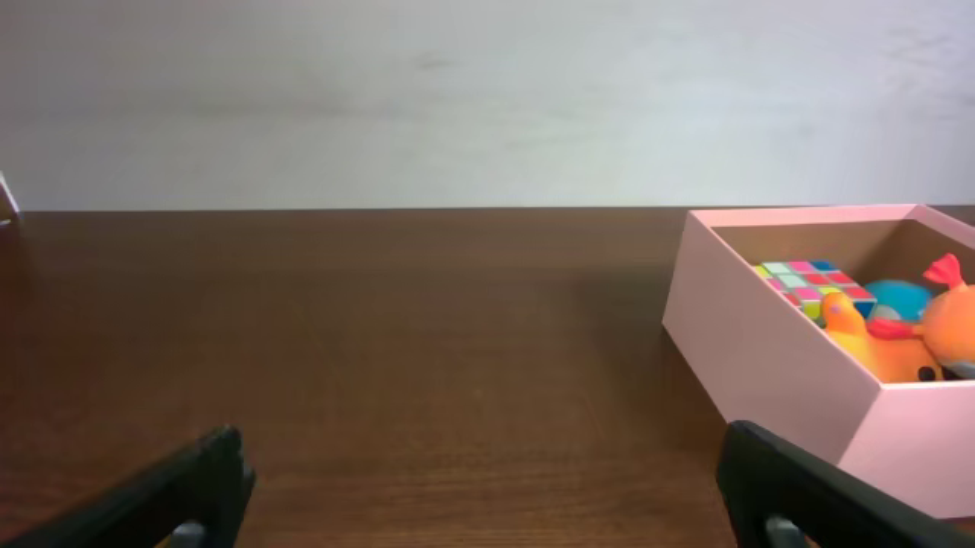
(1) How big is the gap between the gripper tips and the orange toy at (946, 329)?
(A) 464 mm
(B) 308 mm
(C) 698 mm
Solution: B
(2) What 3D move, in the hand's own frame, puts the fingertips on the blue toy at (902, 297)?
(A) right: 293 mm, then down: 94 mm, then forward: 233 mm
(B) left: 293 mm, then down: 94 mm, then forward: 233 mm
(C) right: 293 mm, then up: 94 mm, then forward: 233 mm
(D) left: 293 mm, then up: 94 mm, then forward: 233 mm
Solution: A
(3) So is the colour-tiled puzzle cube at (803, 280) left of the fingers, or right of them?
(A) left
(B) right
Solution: B
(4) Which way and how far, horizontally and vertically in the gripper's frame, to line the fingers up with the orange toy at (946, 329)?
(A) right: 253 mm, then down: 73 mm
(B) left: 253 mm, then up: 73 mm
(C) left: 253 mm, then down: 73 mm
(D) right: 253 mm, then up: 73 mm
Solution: A
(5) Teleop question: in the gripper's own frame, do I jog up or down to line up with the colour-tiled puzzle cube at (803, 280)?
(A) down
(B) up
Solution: A
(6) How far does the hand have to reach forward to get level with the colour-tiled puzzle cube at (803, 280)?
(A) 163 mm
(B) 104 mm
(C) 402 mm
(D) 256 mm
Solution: D
